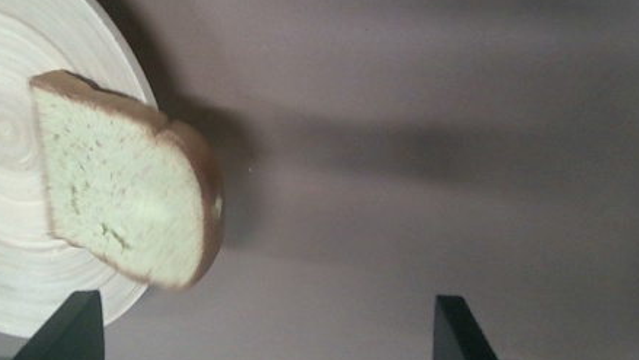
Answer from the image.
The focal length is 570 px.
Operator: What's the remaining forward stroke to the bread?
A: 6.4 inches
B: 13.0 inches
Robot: A
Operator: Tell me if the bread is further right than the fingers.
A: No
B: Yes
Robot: A
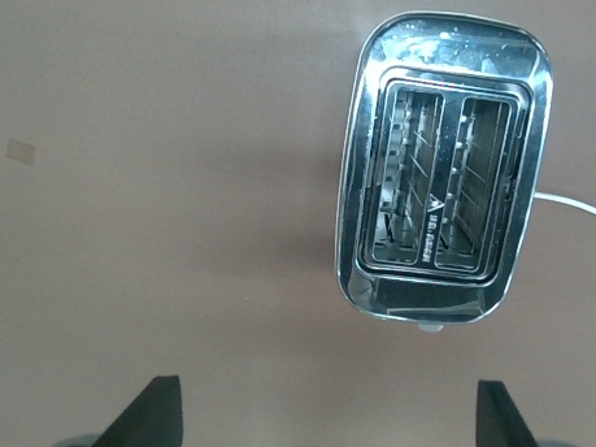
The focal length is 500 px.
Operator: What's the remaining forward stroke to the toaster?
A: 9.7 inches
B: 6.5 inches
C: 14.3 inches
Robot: A
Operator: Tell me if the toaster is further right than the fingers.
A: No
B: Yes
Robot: B
